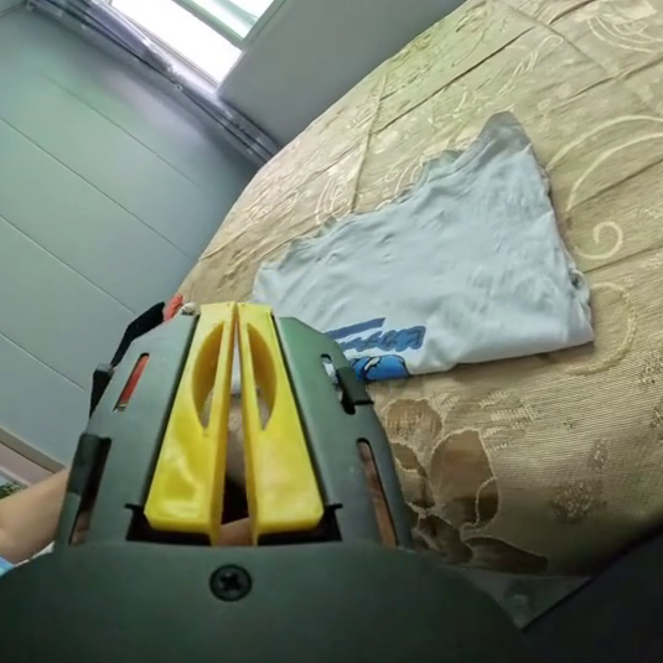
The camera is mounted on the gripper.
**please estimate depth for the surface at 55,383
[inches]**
About 75.1 inches from the camera.

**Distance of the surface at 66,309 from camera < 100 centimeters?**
Nope.

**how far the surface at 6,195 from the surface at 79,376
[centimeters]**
I get 158.8 centimeters.

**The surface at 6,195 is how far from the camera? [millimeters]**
Estimated at 1744 millimeters.

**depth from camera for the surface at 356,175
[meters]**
Roughly 1.047 meters.

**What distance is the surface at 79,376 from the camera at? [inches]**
80.6 inches, roughly.

